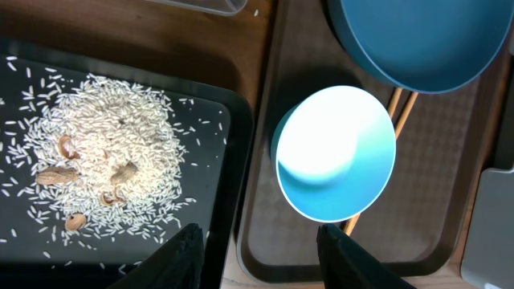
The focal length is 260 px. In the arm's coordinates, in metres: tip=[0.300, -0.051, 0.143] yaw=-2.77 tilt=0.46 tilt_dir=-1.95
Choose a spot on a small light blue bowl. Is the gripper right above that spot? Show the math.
Small light blue bowl: at (332, 197)
Where the gripper would land: (204, 161)
Error right in the image: about 0.121 m
Error up in the image: about -0.037 m
Image right, in the arm's axes = (cos(yaw), sin(yaw)) = (cos(-2.77), sin(-2.77)) = (-0.932, -0.363)
Image up, in the arm's axes = (-sin(yaw), cos(yaw)) = (0.363, -0.932)
Move = error right * image right + error up * image up = 0.121 * (-0.932, -0.363) + (-0.037) * (0.363, -0.932) = (-0.126, -0.009) m
Goal = tip + move = (0.300, -0.051) + (-0.126, -0.009) = (0.174, -0.060) m
Length of the move = sqrt((-0.126)^2 + (-0.009)^2) = 0.126 m
Lined up (within 0.02 m)? 0.126 >= 0.02, so no
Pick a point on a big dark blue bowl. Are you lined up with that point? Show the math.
Big dark blue bowl: at (426, 43)
Where the gripper would land: (204, 161)
Error right in the image: about 0.235 m
Error up in the image: about 0.122 m
Image right, in the arm's axes = (cos(yaw), sin(yaw)) = (cos(-2.77), sin(-2.77)) = (-0.932, -0.363)
Image up, in the arm's axes = (-sin(yaw), cos(yaw)) = (0.363, -0.932)
Move = error right * image right + error up * image up = 0.235 * (-0.932, -0.363) + 0.122 * (0.363, -0.932) = (-0.175, -0.199) m
Goal = tip + move = (0.300, -0.051) + (-0.175, -0.199) = (0.125, -0.250) m
Length of the move = sqrt((-0.175)^2 + (-0.199)^2) = 0.265 m
Lined up (within 0.02 m)? 0.265 >= 0.02, so no
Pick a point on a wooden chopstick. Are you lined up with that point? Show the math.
Wooden chopstick: at (404, 115)
Where the gripper would land: (204, 161)
Error right in the image: about 0.220 m
Error up in the image: about 0.044 m
Image right, in the arm's axes = (cos(yaw), sin(yaw)) = (cos(-2.77), sin(-2.77)) = (-0.932, -0.363)
Image up, in the arm's axes = (-sin(yaw), cos(yaw)) = (0.363, -0.932)
Move = error right * image right + error up * image up = 0.220 * (-0.932, -0.363) + 0.044 * (0.363, -0.932) = (-0.189, -0.121) m
Goal = tip + move = (0.300, -0.051) + (-0.189, -0.121) = (0.111, -0.172) m
Length of the move = sqrt((-0.189)^2 + (-0.121)^2) = 0.224 m
Lined up (within 0.02 m)? 0.224 >= 0.02, so no
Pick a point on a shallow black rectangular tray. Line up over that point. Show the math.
Shallow black rectangular tray: at (220, 105)
Where the gripper would land: (204, 161)
Error right in the image: about 0.014 m
Error up in the image: about 0.050 m
Image right, in the arm's axes = (cos(yaw), sin(yaw)) = (cos(-2.77), sin(-2.77)) = (-0.932, -0.363)
Image up, in the arm's axes = (-sin(yaw), cos(yaw)) = (0.363, -0.932)
Move = error right * image right + error up * image up = 0.014 * (-0.932, -0.363) + 0.050 * (0.363, -0.932) = (0.005, -0.052) m
Goal = tip + move = (0.300, -0.051) + (0.005, -0.052) = (0.305, -0.103) m
Length of the move = sqrt(0.005^2 + (-0.052)^2) = 0.052 m
Already lined up (within 0.02 m)? 0.052 >= 0.02, so no
